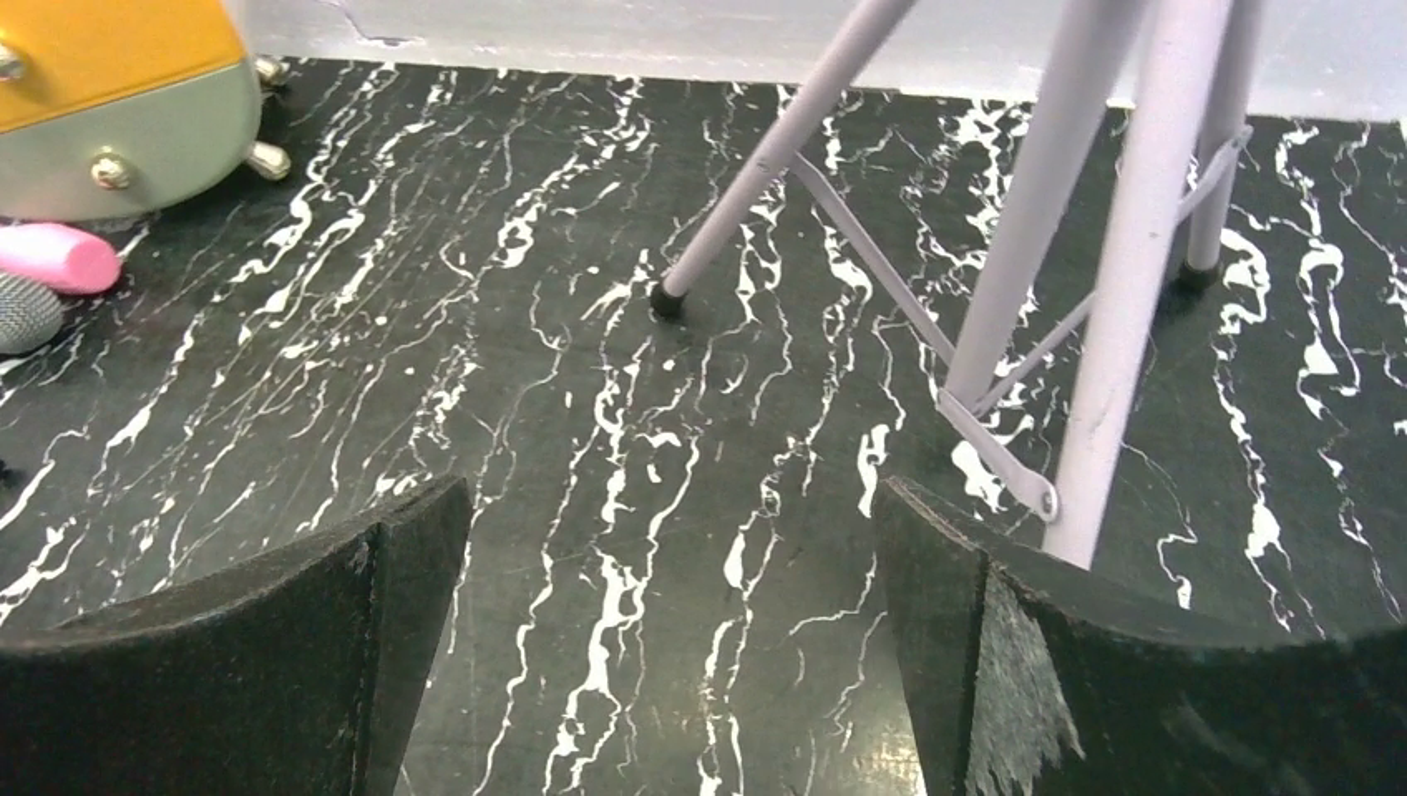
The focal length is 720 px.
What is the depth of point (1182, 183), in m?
0.15
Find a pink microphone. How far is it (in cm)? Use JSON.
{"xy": [55, 256], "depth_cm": 45.2}
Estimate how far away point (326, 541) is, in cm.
10.4
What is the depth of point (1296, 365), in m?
0.37
